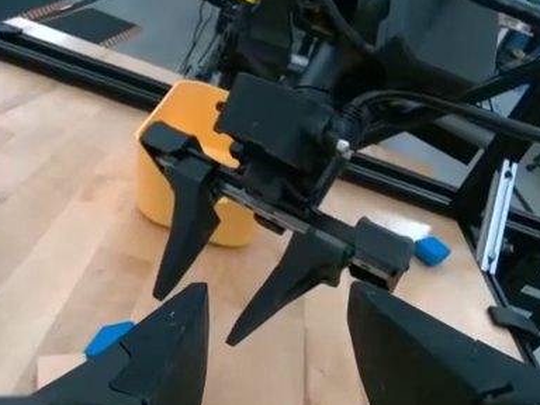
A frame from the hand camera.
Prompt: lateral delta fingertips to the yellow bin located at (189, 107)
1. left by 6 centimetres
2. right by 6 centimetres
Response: 1.

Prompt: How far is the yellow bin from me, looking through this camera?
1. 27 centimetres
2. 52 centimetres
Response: 2.

